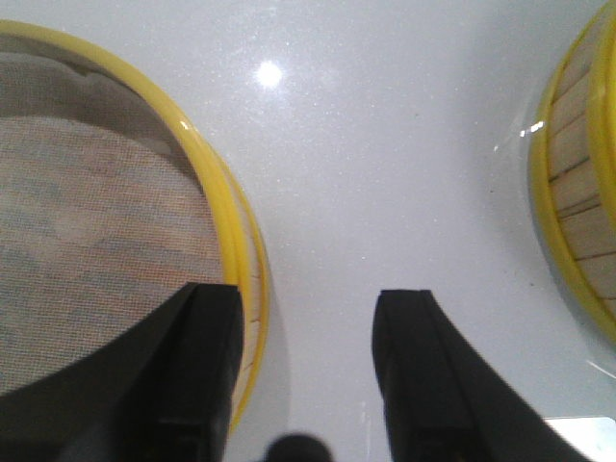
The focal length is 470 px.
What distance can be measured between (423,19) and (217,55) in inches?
4.33

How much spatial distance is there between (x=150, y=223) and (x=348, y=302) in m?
0.098

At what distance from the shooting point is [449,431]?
0.234 feet

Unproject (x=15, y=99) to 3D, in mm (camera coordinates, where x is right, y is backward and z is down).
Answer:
(-135, -220, -51)

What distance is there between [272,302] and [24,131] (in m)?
0.141

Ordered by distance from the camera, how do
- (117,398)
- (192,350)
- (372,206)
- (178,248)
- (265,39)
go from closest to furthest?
(117,398)
(192,350)
(178,248)
(372,206)
(265,39)

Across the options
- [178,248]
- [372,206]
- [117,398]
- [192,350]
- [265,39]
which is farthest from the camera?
[265,39]

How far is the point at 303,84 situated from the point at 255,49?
0.033 metres

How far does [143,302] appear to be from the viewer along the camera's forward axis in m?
0.206

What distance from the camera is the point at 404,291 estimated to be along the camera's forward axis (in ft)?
0.375

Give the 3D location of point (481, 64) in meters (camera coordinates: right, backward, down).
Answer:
(0.088, -0.242, -0.074)

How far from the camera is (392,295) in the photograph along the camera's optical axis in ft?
0.367

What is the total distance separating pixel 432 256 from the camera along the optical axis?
0.225 m

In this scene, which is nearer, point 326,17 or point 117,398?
point 117,398

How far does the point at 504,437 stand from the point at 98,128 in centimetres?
20.8

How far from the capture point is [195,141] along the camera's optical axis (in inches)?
6.98

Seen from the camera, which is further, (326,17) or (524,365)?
(326,17)

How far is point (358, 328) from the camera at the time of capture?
0.220m

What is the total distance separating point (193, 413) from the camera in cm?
7.4

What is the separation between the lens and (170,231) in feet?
0.692

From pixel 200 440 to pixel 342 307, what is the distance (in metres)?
0.153

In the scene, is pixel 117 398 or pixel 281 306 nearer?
pixel 117 398

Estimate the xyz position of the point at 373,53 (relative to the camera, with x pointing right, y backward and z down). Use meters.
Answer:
(0.034, -0.247, -0.081)
